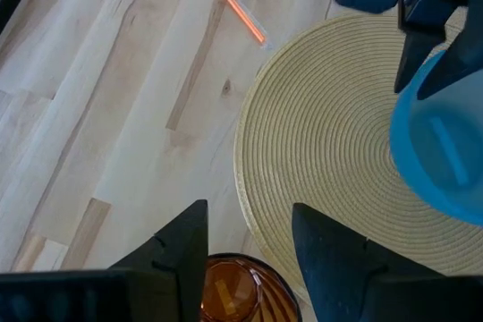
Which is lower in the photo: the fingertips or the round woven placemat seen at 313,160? The fingertips.
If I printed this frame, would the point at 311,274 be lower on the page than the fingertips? Yes.
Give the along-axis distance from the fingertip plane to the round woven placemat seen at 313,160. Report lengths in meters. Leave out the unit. 0.193
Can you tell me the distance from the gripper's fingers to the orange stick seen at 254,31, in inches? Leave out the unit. 11.4
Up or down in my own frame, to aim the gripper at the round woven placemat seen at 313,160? down
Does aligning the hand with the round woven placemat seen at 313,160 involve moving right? Yes.
